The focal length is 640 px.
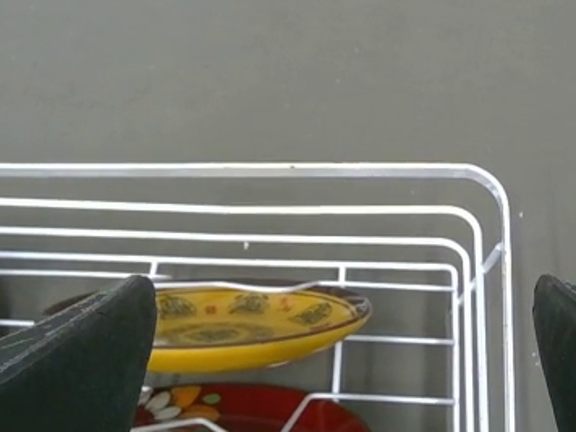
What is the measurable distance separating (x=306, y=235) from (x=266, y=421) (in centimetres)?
12.3

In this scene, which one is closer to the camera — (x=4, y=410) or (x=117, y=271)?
(x=4, y=410)

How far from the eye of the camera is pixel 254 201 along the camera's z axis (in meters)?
0.41

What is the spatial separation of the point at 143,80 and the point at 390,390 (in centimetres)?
27.5

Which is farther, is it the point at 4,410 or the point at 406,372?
the point at 406,372

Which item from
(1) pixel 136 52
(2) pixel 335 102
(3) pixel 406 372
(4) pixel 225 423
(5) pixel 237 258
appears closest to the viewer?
(4) pixel 225 423

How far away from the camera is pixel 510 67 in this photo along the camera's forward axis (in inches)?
16.11

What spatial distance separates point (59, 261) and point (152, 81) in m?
0.14

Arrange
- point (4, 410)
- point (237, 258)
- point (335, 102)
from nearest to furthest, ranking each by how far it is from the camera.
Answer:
point (4, 410) → point (237, 258) → point (335, 102)

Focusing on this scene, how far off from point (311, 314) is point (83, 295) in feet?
0.48

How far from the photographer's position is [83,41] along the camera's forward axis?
1.595ft

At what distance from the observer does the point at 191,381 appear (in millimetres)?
365

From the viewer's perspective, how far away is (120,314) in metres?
0.13

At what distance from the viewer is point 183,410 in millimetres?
324

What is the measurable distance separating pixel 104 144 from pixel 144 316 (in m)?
0.32

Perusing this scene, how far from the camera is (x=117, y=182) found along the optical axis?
0.43 m

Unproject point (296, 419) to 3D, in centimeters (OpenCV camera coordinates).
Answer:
(0.5, 9.7, 30.4)

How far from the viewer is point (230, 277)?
1.277ft

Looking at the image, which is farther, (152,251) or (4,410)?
(152,251)

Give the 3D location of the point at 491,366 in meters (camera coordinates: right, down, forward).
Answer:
(0.111, 0.083, 0.339)

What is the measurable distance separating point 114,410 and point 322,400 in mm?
213

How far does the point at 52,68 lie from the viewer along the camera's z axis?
481 mm

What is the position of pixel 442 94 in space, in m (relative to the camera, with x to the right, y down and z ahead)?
(0.103, -0.080, 0.411)
